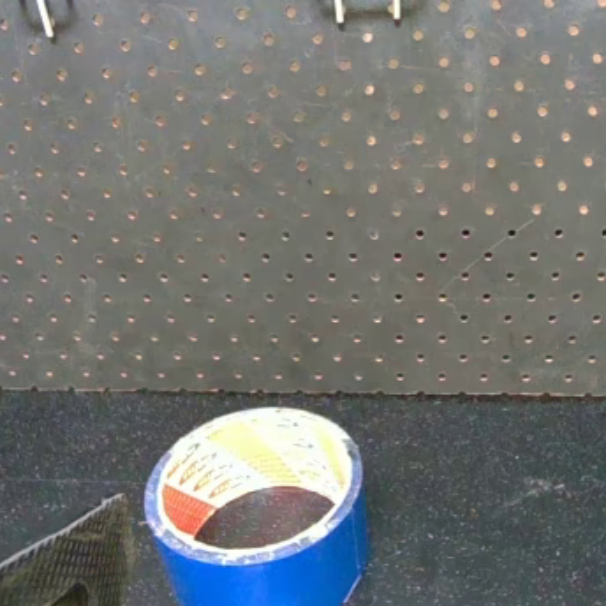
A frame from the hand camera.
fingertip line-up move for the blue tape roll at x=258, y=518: 0.070 m left / 0.149 m down.
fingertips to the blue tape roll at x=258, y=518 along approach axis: 0.133 m.
